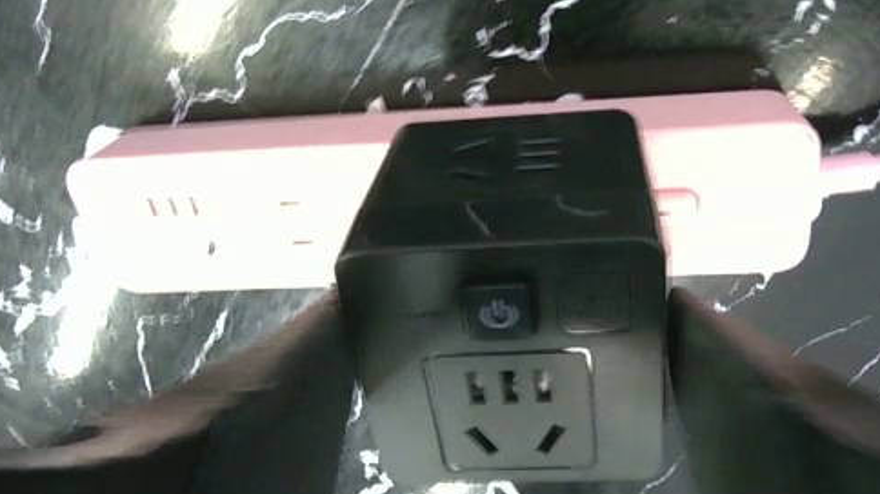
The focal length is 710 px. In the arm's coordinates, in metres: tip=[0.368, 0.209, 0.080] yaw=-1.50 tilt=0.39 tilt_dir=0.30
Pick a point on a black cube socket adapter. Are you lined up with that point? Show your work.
Black cube socket adapter: at (502, 264)
Spot straight below the gripper: (511, 301)
Offset right in the image ≈ 0.000 m
Offset up in the image ≈ 0.021 m
Image right, in the arm's axes = (cos(yaw), sin(yaw)) = (cos(-1.50), sin(-1.50)) = (0.071, -0.997)
Image up, in the arm's axes = (-sin(yaw), cos(yaw)) = (0.997, 0.071)
Move = offset right × image right + offset up × image up = 0.000 × (0.071, -0.997) + 0.021 × (0.997, 0.071) = (0.021, 0.001) m
Target = tip + move = (0.368, 0.209) + (0.021, 0.001) = (0.389, 0.210) m
Distance to move = √(0.021² + 0.001²) = 0.021 m
Lined up (within 0.02 m)? 0.021 ≥ 0.02, so no
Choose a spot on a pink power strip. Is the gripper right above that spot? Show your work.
Pink power strip: at (244, 202)
Spot straight below the gripper: (511, 301)
Offset right in the image ≈ -0.078 m
Offset up in the image ≈ -0.002 m
Image right, in the arm's axes = (cos(yaw), sin(yaw)) = (cos(-1.50), sin(-1.50)) = (0.071, -0.997)
Image up, in the arm's axes = (-sin(yaw), cos(yaw)) = (0.997, 0.071)
Move = offset right × image right + offset up × image up = -0.078 × (0.071, -0.997) + (-0.002) × (0.997, 0.071) = (-0.008, 0.078) m
Target = tip + move = (0.368, 0.209) + (-0.008, 0.078) = (0.360, 0.287) m
Distance to move = √((-0.008)² + 0.078²) = 0.078 m
Lined up (within 0.02 m)? 0.078 ≥ 0.02, so no
